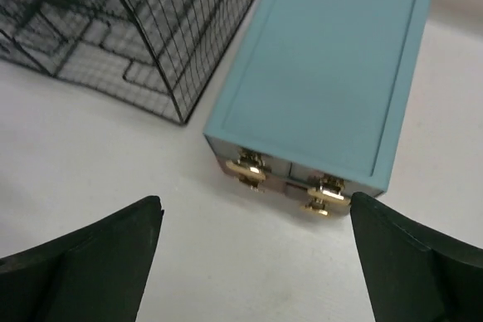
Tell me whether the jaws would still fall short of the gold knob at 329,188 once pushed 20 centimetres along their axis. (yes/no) No.
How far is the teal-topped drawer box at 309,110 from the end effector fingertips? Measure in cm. 16.0
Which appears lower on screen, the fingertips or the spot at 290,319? The spot at 290,319.
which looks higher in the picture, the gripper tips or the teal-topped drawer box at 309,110 The teal-topped drawer box at 309,110.
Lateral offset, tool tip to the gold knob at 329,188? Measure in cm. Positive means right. 6.1
